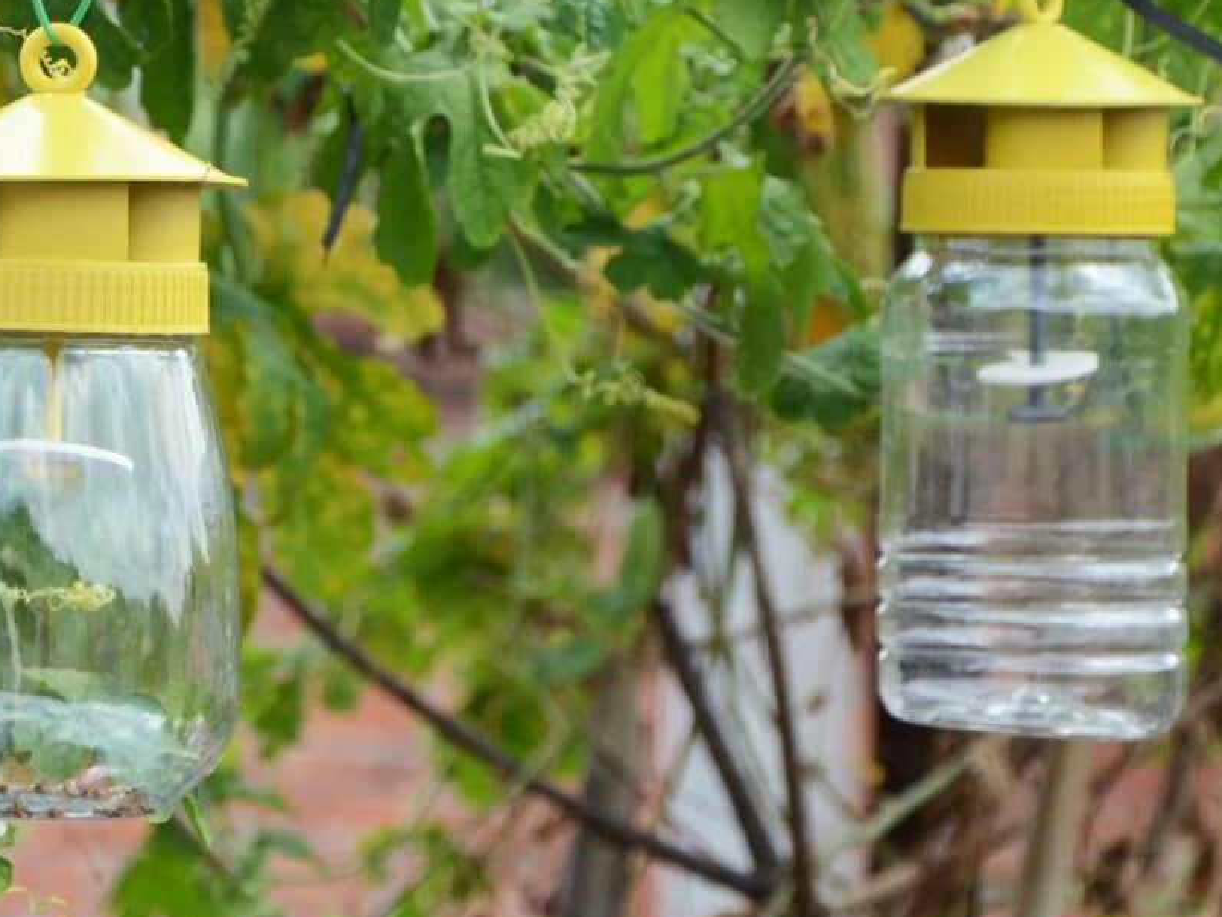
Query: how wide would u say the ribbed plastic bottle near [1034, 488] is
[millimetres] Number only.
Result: 104
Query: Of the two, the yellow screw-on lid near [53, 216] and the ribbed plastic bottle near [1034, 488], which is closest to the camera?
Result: yellow screw-on lid
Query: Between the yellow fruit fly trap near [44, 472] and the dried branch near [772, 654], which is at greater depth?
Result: dried branch
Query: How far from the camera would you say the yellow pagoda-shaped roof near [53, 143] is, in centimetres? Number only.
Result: 107.9
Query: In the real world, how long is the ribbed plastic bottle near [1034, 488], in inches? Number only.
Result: 6.7
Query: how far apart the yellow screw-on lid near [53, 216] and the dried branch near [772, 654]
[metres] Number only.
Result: 1.065
